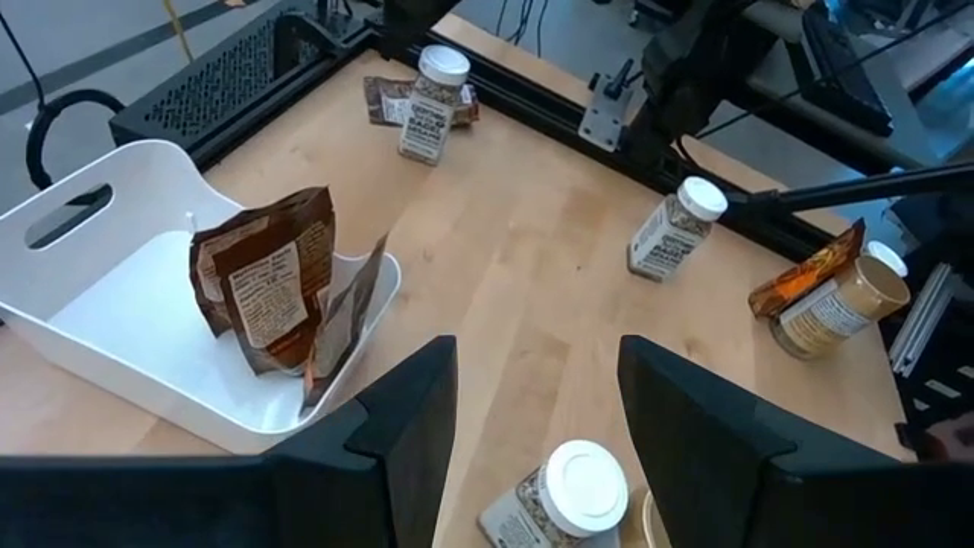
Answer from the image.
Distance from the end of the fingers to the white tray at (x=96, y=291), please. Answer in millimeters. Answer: 347 millimeters
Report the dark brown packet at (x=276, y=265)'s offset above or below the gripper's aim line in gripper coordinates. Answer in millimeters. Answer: 29 millimeters down
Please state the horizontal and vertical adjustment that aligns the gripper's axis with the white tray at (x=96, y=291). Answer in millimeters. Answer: 273 millimeters to the left, 63 millimeters down
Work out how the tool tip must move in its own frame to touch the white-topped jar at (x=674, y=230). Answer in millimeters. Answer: 161 millimeters to the right, 60 millimeters down, 354 millimeters forward
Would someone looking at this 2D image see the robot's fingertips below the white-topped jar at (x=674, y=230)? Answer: yes
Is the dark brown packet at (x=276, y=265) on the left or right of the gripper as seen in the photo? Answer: left
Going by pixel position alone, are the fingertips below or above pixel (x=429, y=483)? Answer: above
